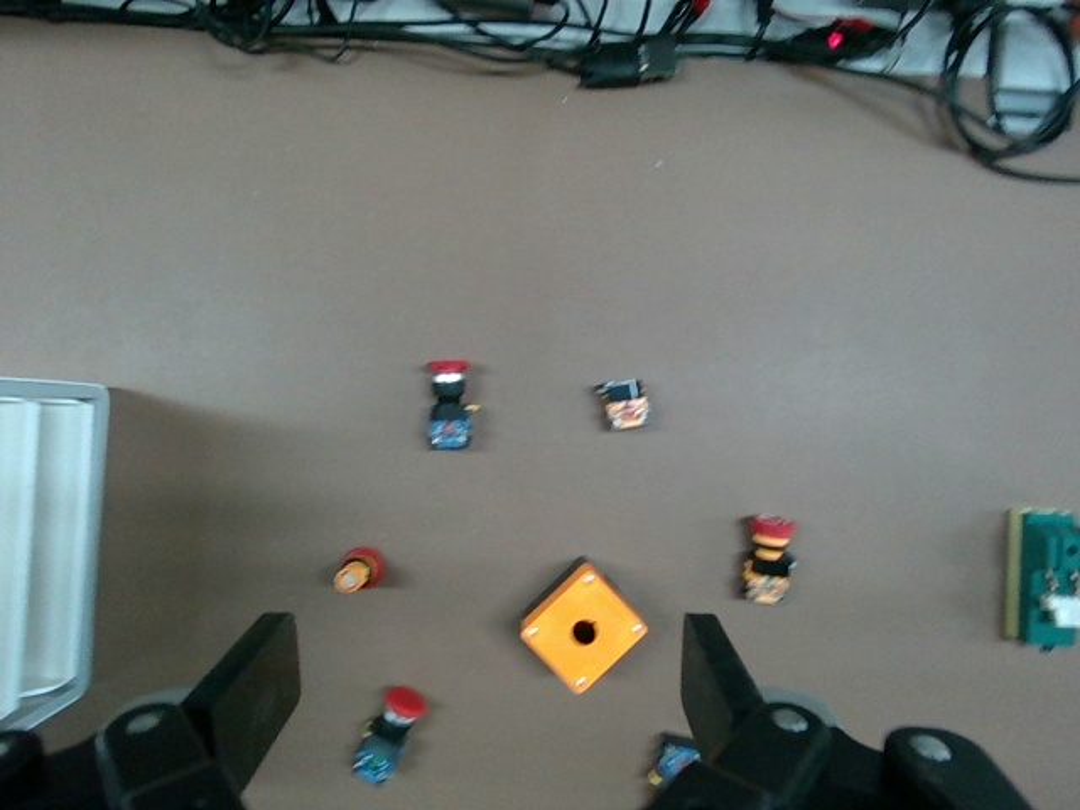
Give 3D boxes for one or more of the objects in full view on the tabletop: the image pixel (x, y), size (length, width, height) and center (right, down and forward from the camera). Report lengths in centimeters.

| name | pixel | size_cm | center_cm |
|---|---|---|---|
| small toy figure | [361, 567] | [3.1, 2.9, 4.5] | [-15.8, 14.6, 57.6] |
| small toy figure | [377, 758] | [8.1, 3.9, 2.7] | [-13.6, 29.5, 58.4] |
| small toy figure | [766, 569] | [7.6, 4.0, 3.0] | [20.5, 13.8, 58.6] |

